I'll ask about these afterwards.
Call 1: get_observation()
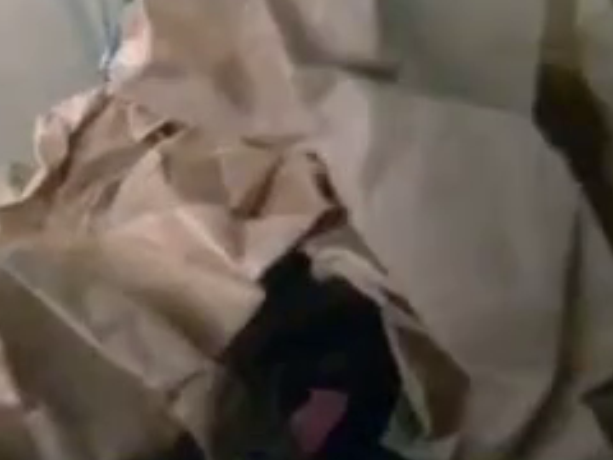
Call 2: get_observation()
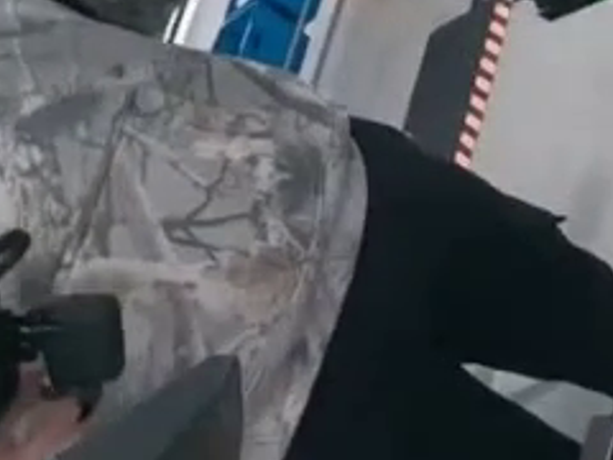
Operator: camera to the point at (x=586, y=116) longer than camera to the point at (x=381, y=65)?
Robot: No.
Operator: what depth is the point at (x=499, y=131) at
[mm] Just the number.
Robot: 2434
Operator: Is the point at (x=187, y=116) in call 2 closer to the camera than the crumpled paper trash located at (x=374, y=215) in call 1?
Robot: No.
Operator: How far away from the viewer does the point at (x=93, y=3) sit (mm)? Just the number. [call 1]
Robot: 201
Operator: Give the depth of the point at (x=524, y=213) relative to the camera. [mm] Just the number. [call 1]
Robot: 71
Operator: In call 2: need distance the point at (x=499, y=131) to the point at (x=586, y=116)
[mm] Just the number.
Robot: 381
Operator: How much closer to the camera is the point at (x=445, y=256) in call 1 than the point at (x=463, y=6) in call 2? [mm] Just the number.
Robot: 2870
